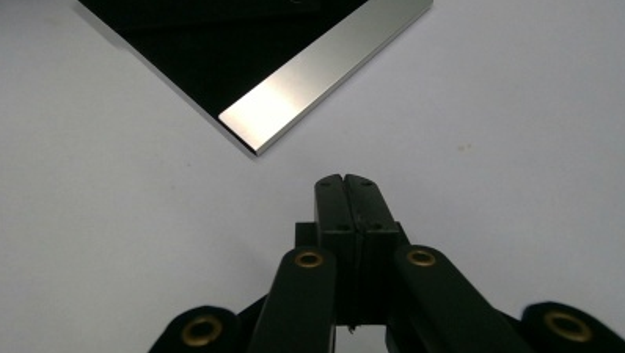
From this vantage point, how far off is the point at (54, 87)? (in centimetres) Somewhere near 18.3 cm.
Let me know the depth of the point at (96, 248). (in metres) Approximately 0.149 m.
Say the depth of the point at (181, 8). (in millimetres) 205 mm, roughly.
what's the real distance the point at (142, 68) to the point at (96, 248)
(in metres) Roughly 0.103 m in a straight line.
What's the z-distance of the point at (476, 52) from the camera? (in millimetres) I'd say 213 mm.
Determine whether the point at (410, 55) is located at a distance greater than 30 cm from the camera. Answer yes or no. no
